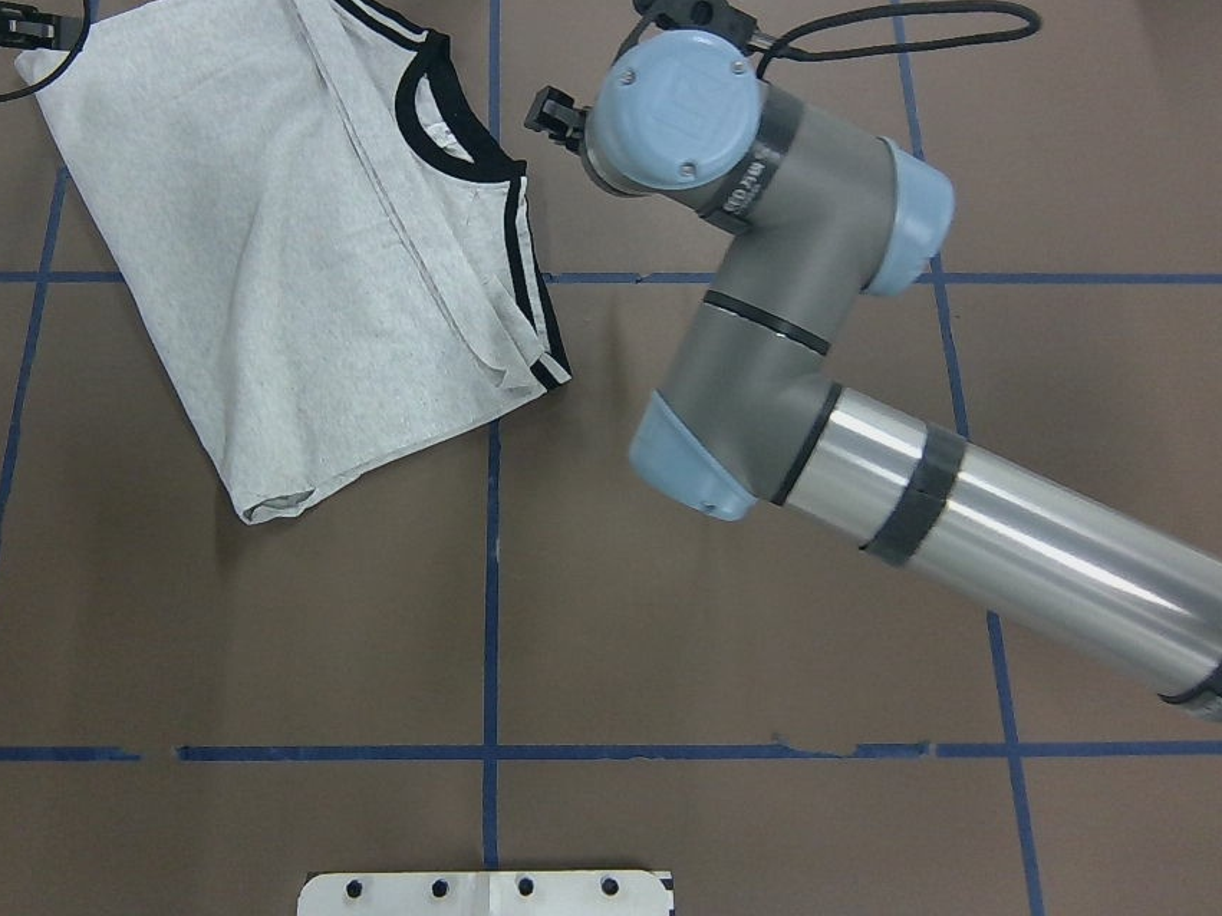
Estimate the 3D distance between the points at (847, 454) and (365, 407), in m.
0.442
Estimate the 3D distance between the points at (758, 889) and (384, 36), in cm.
81.1
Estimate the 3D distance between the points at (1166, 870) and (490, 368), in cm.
63.0
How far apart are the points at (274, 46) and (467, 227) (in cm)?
27.3
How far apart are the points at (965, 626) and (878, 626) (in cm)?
6.8
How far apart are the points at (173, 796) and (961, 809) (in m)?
0.584
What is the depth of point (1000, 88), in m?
0.978
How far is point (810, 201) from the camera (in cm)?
51.9
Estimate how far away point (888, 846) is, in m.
0.737
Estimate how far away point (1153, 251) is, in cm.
91.5
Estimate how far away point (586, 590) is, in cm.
79.9
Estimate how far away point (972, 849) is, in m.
0.737
